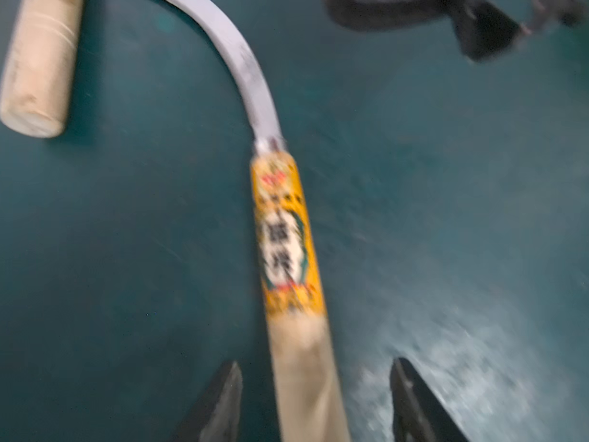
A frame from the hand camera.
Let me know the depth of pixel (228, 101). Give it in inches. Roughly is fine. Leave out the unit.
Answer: 7
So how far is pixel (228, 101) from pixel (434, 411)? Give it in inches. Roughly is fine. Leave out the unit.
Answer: 6
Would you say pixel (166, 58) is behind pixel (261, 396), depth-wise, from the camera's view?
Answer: Yes.
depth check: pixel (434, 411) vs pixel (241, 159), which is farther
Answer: pixel (241, 159)
